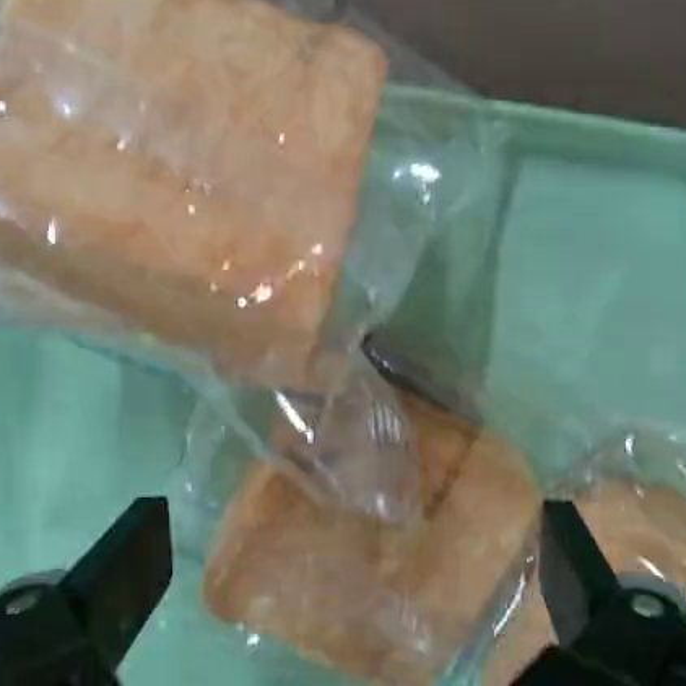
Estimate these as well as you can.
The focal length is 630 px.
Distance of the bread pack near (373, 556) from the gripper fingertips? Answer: 1.5 cm
